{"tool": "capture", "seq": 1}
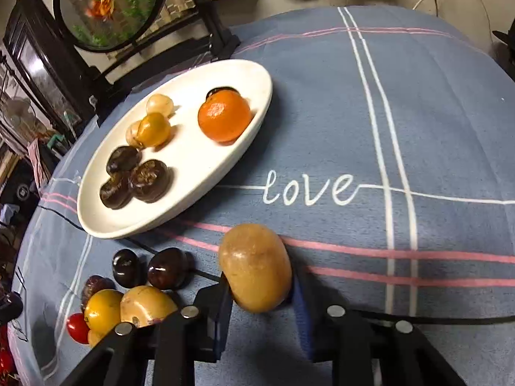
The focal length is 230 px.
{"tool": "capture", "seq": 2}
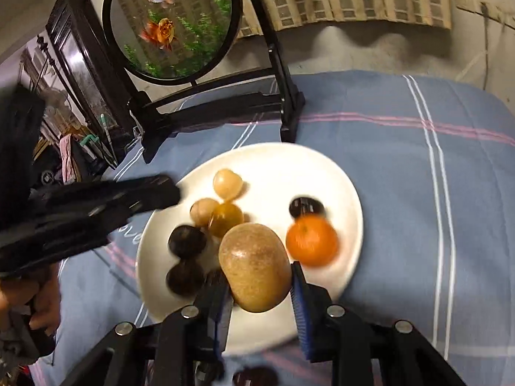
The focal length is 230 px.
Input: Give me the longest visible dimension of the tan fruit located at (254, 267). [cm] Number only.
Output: 4.5
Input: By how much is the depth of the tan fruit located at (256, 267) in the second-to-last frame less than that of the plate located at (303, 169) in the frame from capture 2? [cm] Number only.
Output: 16.8
